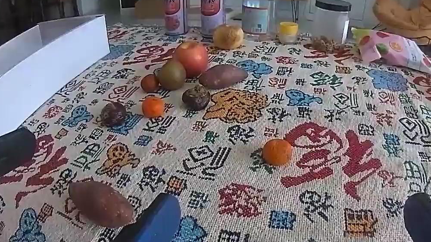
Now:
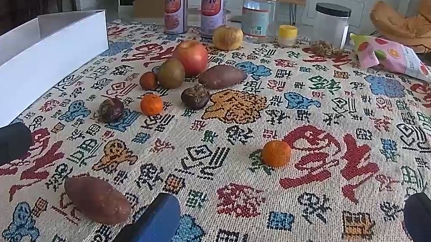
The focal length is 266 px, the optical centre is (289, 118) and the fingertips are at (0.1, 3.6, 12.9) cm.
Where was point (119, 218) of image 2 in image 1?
[122, 221]
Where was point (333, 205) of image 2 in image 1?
[335, 202]
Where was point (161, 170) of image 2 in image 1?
[163, 172]
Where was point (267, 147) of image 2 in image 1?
[268, 146]
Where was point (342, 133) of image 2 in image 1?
[344, 129]
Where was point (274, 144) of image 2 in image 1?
[275, 143]
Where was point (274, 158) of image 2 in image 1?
[275, 156]
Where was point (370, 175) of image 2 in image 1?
[373, 171]
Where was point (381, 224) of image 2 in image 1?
[384, 220]
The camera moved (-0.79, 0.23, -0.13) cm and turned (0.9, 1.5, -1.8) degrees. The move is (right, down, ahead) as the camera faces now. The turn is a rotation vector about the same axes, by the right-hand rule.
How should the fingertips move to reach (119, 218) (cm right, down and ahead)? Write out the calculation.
Match in image 1: (122, 221)
Lens distortion: too large to triangulate
Depth ≈ 18.5 cm
Right of the camera ≈ -14.9 cm
Down from the camera ≈ 8.7 cm
Offset = (right, down, depth) - fingertips = (-14.9, 8.7, 18.5) - (0.1, 3.6, 12.9) = (-15.0, 5.1, 5.6) cm
Between the fingers? no
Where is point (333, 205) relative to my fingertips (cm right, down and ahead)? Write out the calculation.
Match in image 1: (335, 202)
Lens distortion: small
Corrected for the turn = (335, 202) rotated by (-0.9, -1.5, 1.8) degrees = (325, 208)
Parallax in x = 325 - 333 = -8 px, too small to triangulate
Depth ≈ 26.2 cm
Right of the camera ≈ 4.5 cm
Down from the camera ≈ 8.9 cm
Offset = (right, down, depth) - fingertips = (4.5, 8.9, 26.2) - (0.1, 3.6, 12.9) = (4.4, 5.3, 13.3) cm
Between the fingers? no
